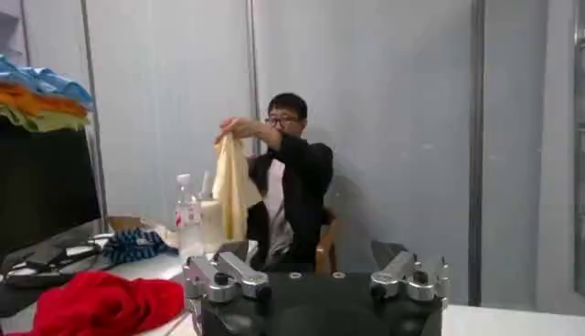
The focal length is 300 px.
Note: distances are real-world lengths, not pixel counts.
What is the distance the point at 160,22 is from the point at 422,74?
1.738 metres

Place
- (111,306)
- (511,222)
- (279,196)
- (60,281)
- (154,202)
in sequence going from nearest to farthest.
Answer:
(111,306) < (60,281) < (279,196) < (511,222) < (154,202)

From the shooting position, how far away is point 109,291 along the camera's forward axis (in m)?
0.471

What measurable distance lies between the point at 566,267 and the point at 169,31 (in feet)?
8.459

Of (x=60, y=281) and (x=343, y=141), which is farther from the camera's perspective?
(x=343, y=141)

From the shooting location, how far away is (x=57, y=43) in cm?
225.6

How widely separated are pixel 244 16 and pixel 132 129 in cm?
111.8

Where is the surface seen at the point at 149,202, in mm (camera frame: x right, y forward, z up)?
(-1046, 2183, -221)

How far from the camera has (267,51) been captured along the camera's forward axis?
1880 millimetres

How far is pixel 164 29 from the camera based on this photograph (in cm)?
204.1

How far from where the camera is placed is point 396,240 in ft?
5.824

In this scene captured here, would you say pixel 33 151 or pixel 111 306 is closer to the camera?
pixel 111 306

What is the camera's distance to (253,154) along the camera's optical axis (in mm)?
1937

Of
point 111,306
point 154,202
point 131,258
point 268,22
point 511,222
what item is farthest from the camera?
point 154,202

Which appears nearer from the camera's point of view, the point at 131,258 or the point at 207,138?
the point at 131,258

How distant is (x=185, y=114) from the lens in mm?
2055

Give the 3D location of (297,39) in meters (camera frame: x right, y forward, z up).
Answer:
(0.025, 1.829, 0.804)

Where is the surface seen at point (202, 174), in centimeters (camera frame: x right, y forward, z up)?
(-62.1, 205.8, -2.0)

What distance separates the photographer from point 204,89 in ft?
6.578

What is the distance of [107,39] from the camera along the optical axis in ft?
7.090

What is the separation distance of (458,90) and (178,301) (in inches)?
66.92

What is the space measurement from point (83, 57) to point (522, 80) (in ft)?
9.161

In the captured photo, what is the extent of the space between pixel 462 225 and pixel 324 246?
1.019 metres
